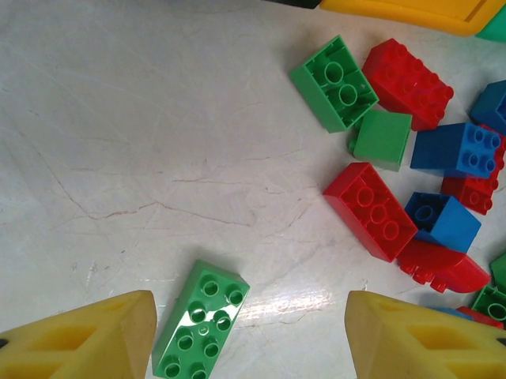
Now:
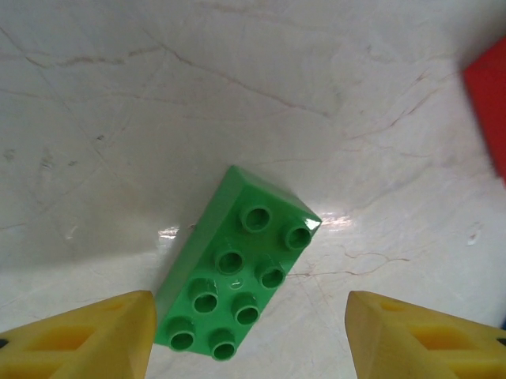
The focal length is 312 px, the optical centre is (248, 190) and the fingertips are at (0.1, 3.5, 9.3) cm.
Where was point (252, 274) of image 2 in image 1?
[212, 322]
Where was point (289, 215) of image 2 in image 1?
[230, 284]
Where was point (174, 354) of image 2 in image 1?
out of view
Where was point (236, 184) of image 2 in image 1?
[199, 269]
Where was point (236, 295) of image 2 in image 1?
[204, 338]
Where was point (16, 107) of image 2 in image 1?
[80, 241]
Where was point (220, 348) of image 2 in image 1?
[197, 375]
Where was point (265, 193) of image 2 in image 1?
[215, 272]
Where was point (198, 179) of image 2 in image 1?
[178, 269]
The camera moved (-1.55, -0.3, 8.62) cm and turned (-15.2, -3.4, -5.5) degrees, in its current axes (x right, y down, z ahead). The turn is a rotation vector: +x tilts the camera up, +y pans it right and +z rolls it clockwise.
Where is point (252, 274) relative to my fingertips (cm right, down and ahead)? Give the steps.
In image 1: (212, 322)
Lens distortion: small
Without the rotation = (212, 322) rotated by (15.2, 3.4, 5.5) degrees = (225, 229)
Parallax in y = 229 - 274 = -45 px
Pixels from centre = 229 - 190 = 39 px
Depth = (focal length * move down - pixels from centre * move ahead) / parallax = (312 * (-0.3) - 39 * 8.62) / (-45) = (-93.6 - 336.18) / (-45) = -429.78 / (-45) = 9.6 cm
Right of the camera = (x - centre x) * depth / focal length = (252 - 248) * 9.6 / 312 = 0.1 cm
Down from the camera = (y - centre y) * depth / focal length = (274 - 190) * 9.6 / 312 = 2.6 cm
Offset = (right, down, depth) - fingertips = (0.1, 2.6, 9.6) - (0.1, 3.5, 9.3) = (0.0, -0.9, 0.3) cm
Between the fingers? maybe
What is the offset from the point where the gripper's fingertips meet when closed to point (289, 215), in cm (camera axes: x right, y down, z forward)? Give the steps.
In image 1: (230, 284)
Lens distortion: small
Without the rotation = (230, 284) rotated by (15.2, 3.4, 5.5) degrees = (244, 197)
Parallax in x = 244 - 289 = -45 px
Pixels from centre = 244 - 248 = -4 px
Depth = (focal length * move right - pixels from centre * move ahead) / parallax = (312 * (-1.55) - (-4) * 8.62) / (-45) = (-483.6 - (-34.48)) / (-45) = -449.12 / (-45) = 10.0 cm
Right of the camera = (x - centre x) * depth / focal length = (289 - 248) * 10.0 / 312 = 1.3 cm
Down from the camera = (y - centre y) * depth / focal length = (215 - 190) * 10.0 / 312 = 0.8 cm
Offset = (right, down, depth) - fingertips = (1.3, 0.8, 10.0) - (0.1, 3.5, 9.3) = (1.2, -2.7, 0.7) cm
Between the fingers? no
